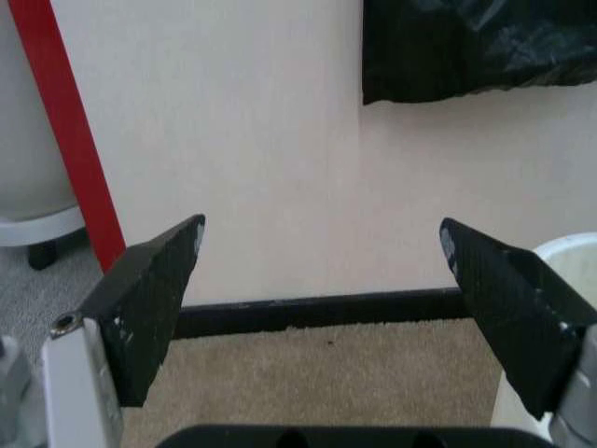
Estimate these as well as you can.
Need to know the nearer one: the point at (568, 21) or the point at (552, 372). point at (552, 372)
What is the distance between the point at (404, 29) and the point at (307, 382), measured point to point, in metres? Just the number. 0.401
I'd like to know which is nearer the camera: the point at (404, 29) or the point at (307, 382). point at (404, 29)
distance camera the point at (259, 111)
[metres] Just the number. 0.418
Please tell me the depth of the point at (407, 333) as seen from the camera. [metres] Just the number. 0.539
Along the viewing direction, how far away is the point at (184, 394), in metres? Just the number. 0.487
